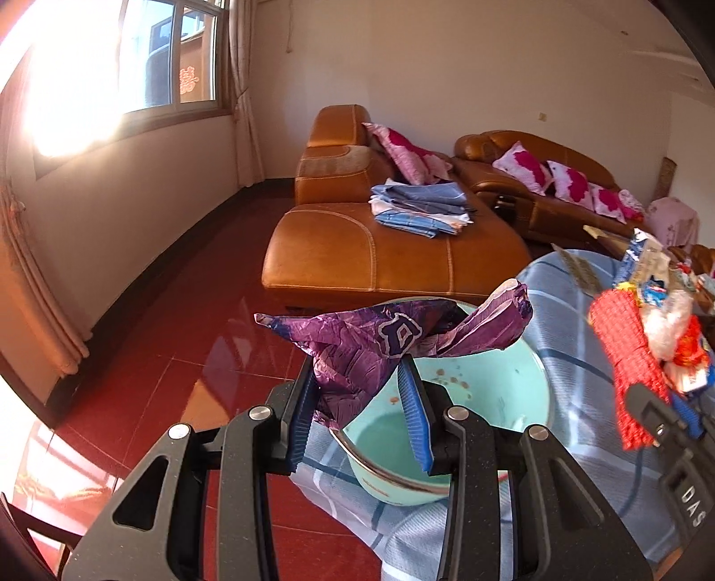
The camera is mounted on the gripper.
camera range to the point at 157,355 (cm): 90.0
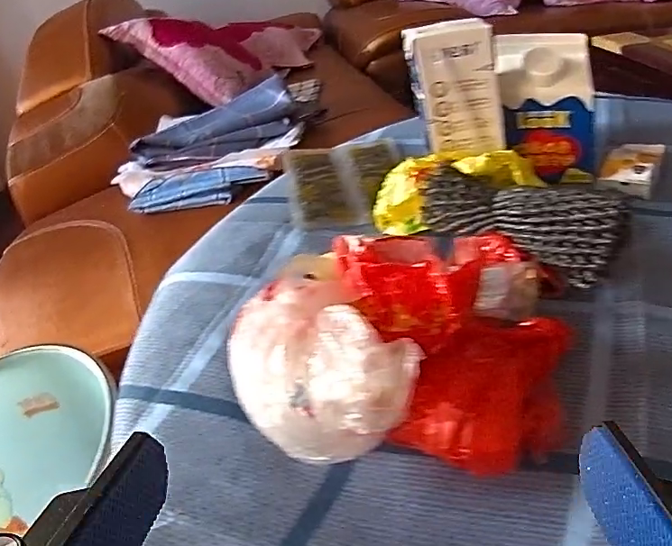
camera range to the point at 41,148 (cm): 119.9
